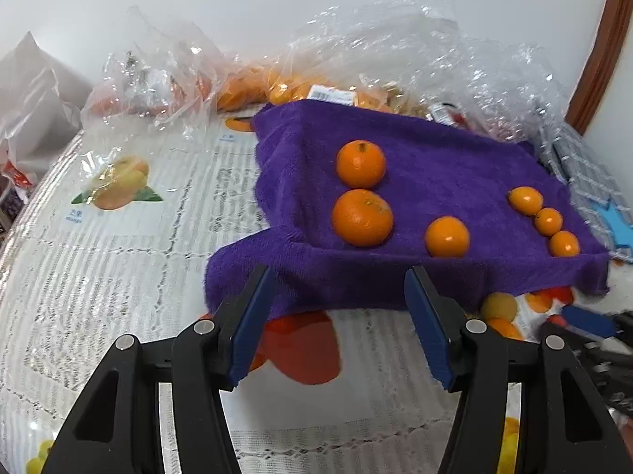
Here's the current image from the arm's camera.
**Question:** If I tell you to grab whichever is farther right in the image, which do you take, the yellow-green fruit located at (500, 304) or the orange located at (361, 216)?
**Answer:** the yellow-green fruit

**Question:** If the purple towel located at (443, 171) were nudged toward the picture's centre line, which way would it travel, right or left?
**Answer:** left

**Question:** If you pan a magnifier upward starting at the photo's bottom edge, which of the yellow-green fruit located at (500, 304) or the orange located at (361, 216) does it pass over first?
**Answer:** the yellow-green fruit

